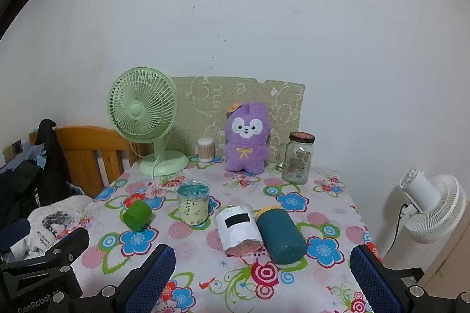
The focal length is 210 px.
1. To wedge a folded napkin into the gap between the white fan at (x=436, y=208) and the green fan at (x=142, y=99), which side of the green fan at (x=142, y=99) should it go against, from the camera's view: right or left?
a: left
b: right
b
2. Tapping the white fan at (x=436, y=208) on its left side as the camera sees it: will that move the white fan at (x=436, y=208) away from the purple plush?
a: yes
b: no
a
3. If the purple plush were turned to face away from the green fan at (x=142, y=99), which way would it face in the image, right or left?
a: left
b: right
b
